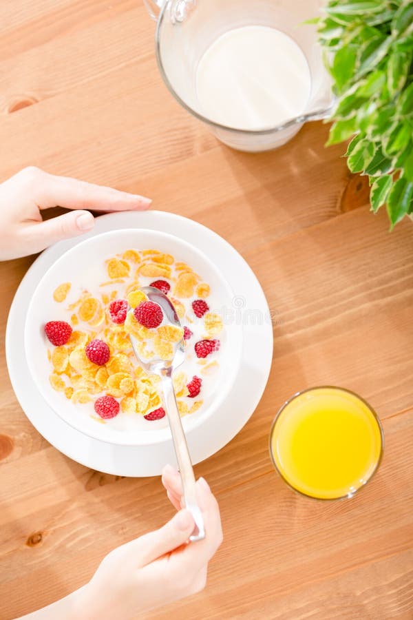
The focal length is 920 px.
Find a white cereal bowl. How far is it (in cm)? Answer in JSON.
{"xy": [90, 278], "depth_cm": 68.2}
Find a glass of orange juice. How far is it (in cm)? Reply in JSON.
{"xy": [326, 442], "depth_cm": 69.3}
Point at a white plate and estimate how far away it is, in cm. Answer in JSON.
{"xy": [197, 436], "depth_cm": 68.0}
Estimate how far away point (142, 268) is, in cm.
68.2
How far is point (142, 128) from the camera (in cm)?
70.9
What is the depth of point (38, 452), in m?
0.71
